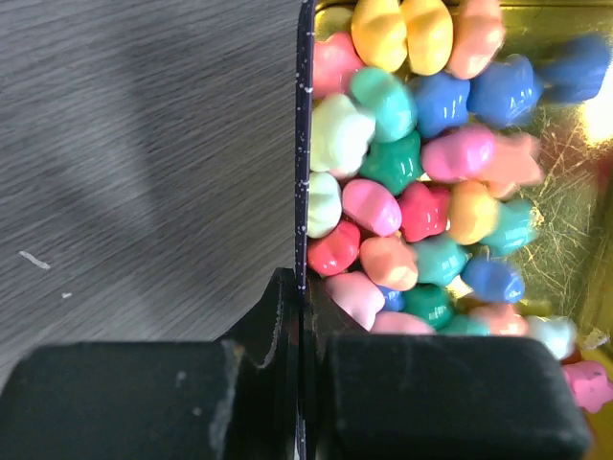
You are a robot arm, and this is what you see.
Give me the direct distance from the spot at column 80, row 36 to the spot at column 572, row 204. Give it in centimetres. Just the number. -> 21
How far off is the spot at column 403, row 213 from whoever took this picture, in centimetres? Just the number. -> 15
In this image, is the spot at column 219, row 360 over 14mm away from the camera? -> Yes.
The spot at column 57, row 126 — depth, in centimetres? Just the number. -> 14
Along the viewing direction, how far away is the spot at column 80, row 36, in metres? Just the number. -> 0.14
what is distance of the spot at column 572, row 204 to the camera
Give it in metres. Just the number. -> 0.17
